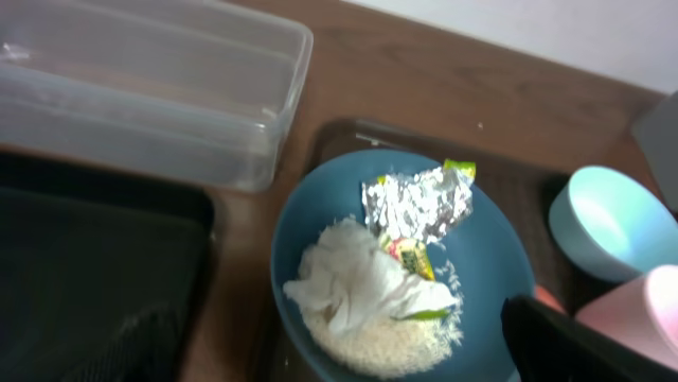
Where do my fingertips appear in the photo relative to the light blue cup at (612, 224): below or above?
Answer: Below.
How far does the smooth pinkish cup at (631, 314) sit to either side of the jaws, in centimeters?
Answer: Right by 20.8 centimeters.
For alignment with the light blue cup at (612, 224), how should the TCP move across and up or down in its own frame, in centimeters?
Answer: Right by 29.3 centimeters; down by 12.1 centimeters.
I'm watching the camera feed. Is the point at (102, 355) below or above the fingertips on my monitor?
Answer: Below.
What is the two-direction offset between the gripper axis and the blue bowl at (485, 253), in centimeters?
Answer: Right by 12.4 centimeters; down by 10.5 centimeters.
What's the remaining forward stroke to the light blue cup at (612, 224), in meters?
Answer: 0.245 meters.
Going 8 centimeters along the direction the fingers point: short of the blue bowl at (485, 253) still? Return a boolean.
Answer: True
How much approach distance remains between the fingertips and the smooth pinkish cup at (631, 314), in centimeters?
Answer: 10.9 centimeters.
